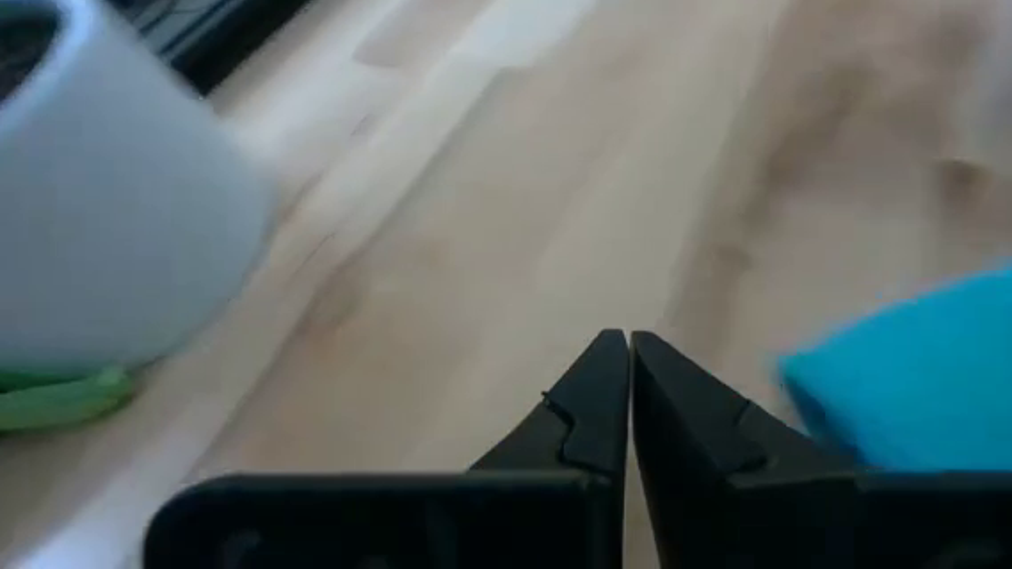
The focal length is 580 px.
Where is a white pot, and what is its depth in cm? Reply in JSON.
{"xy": [98, 196], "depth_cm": 14.2}
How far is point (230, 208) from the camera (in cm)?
17.8
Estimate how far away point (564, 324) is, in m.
0.150
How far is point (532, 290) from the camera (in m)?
0.158
